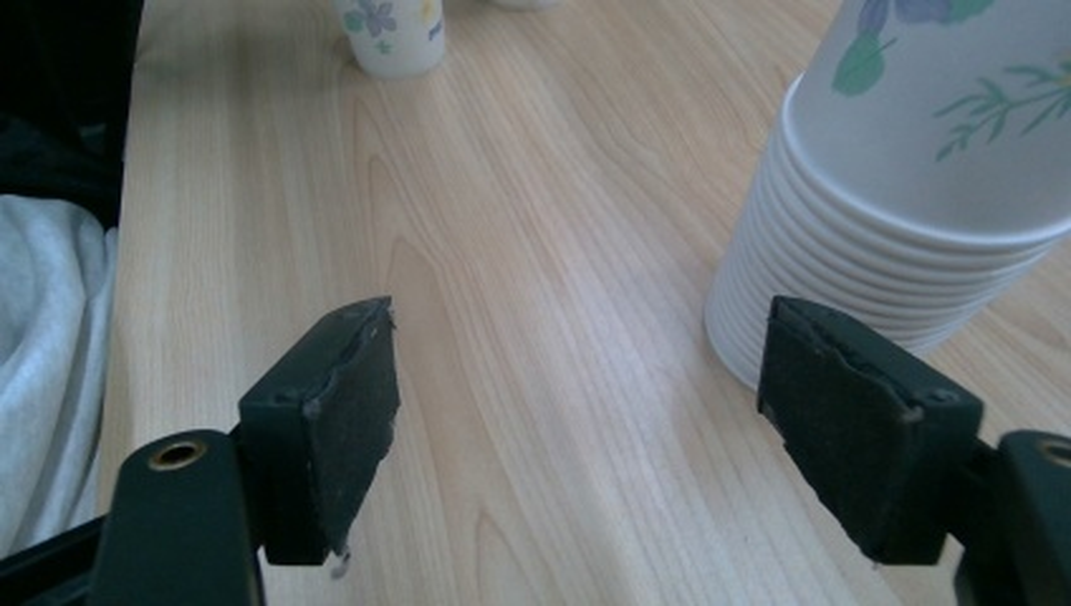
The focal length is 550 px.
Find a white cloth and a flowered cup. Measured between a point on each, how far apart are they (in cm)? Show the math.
White cloth: pixel (56, 248), depth ~ 24.3 cm
Flowered cup: pixel (392, 29), depth ~ 29.0 cm
Gap across the image ~ 18.3 cm
Depth gap = 29.0 - 24.3 = 4.7 cm
Straight-line distance = sqrt(gap across the image**2 + depth gap**2) = sqrt(18.3**2 + 4.7**2) = 18.9 cm
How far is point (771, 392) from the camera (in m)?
0.10
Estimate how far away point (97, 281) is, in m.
0.25
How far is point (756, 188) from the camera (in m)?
0.16
